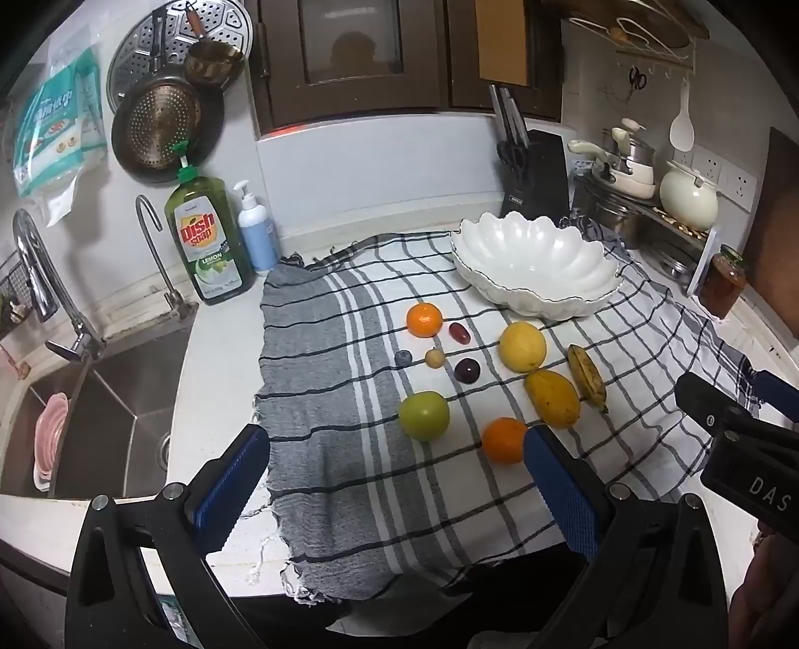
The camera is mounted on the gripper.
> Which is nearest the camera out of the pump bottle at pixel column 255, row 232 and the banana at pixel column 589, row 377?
The banana
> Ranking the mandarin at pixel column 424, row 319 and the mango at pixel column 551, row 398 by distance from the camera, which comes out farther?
The mandarin
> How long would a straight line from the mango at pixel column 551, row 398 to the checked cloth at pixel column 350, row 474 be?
21.1 cm
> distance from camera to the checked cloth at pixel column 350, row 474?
26.8 cm
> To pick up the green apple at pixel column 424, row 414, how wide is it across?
4.8 cm
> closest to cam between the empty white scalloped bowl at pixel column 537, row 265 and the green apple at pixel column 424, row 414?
The green apple
